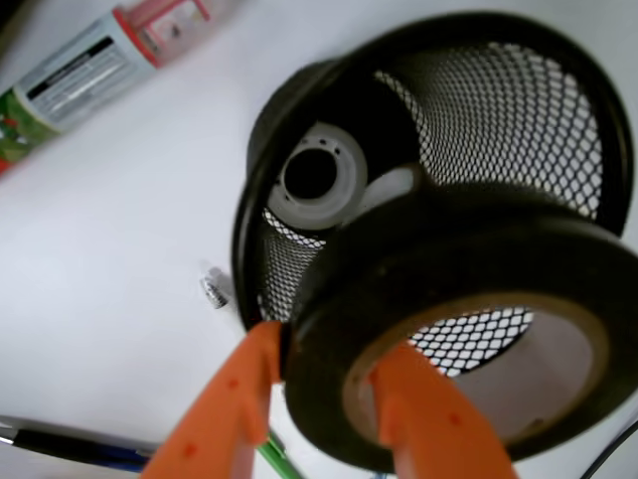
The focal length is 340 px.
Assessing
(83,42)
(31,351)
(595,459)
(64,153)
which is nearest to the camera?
(83,42)

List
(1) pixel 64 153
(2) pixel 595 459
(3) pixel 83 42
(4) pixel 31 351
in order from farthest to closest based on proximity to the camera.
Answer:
(2) pixel 595 459
(4) pixel 31 351
(1) pixel 64 153
(3) pixel 83 42

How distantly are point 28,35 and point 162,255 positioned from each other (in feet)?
0.32

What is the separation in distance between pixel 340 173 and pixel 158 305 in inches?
4.38

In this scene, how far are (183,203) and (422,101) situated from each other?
0.12 metres

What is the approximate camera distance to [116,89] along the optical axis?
0.416 ft

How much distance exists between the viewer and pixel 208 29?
5.42 inches

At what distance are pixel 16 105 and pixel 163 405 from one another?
0.16 metres

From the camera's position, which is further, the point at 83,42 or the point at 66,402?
the point at 66,402

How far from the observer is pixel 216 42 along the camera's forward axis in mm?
140

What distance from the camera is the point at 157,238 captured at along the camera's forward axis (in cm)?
16.2

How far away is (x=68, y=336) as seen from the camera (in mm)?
170

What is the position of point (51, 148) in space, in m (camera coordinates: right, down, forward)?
(-0.106, -0.036, 0.140)

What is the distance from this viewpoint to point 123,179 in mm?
150

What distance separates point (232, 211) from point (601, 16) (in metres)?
0.21

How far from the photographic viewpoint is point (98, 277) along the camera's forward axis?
0.16m

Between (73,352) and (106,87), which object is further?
(73,352)

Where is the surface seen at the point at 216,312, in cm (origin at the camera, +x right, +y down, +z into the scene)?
(-5.4, 3.8, 18.2)

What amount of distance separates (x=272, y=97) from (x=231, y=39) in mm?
26

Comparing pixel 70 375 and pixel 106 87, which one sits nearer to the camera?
pixel 106 87

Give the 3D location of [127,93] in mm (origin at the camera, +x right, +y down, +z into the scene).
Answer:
(-75, -58, 139)

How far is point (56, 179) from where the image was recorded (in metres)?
0.14

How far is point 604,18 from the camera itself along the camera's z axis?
0.17 m
